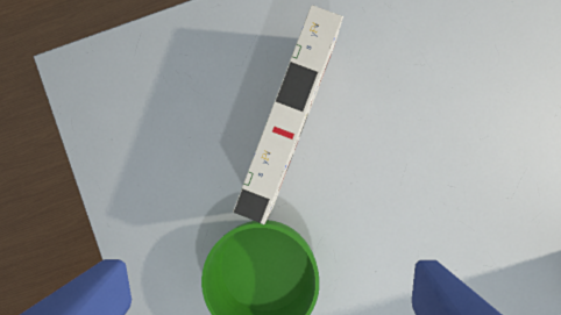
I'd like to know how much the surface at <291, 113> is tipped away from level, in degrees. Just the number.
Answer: 0
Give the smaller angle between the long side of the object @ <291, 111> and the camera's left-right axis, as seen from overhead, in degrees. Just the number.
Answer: 69
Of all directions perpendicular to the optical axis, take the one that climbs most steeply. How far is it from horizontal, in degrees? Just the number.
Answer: 4
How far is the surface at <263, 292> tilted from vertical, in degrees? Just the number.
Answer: 90
